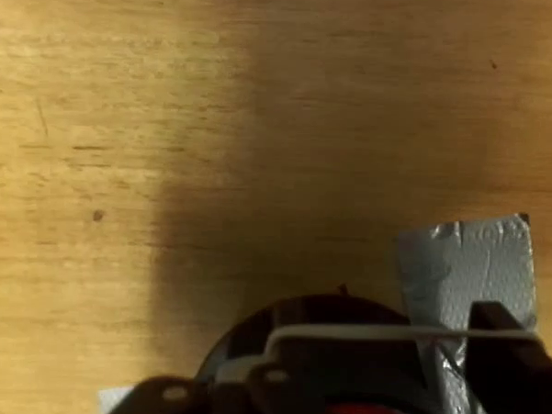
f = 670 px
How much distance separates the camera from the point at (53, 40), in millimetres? 234
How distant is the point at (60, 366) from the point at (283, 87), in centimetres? 13.1
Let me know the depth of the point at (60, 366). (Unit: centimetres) 24.8
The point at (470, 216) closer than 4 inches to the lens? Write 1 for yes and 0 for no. 0
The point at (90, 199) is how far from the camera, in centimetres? 24.1
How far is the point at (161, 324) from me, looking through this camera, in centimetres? 24.7
